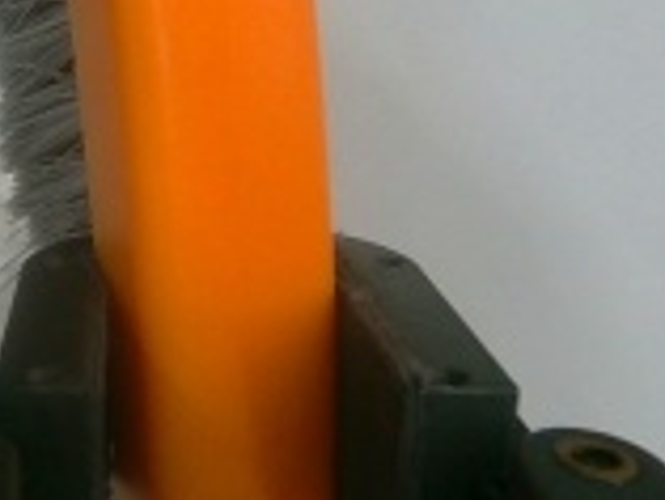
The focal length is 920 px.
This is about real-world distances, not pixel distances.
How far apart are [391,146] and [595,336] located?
0.231ft

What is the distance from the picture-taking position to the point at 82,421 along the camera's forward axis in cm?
7.1

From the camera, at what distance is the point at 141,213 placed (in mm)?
84

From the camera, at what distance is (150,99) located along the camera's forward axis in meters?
0.082

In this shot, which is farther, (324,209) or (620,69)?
(620,69)

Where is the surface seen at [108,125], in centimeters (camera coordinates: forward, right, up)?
(8.6, -2.1, 1.2)

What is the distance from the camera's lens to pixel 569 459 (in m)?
0.077

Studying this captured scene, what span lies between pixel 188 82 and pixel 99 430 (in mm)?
32

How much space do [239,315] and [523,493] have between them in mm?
29

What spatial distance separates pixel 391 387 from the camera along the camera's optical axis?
0.079 m

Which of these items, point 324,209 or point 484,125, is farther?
point 484,125

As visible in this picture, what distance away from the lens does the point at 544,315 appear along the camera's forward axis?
0.819ft

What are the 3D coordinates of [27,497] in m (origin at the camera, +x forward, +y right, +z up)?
(0.071, -0.025, -0.020)

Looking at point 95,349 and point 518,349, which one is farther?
point 518,349

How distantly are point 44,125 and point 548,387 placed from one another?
0.508ft

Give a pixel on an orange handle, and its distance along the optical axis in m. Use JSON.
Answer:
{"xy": [196, 154], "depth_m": 0.084}

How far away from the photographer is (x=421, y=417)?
76mm

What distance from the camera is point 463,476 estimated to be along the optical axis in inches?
3.09
